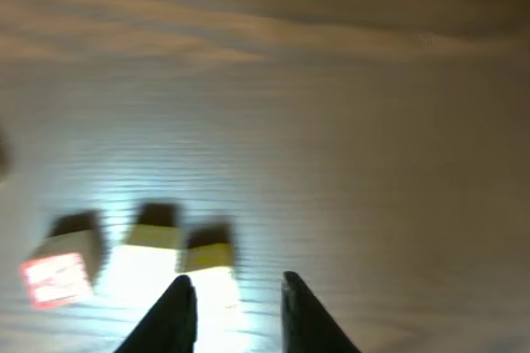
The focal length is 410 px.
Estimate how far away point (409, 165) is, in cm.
24.1
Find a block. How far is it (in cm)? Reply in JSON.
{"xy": [61, 267], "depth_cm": 21.7}
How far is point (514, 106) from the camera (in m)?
0.235
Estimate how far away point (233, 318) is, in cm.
26.2
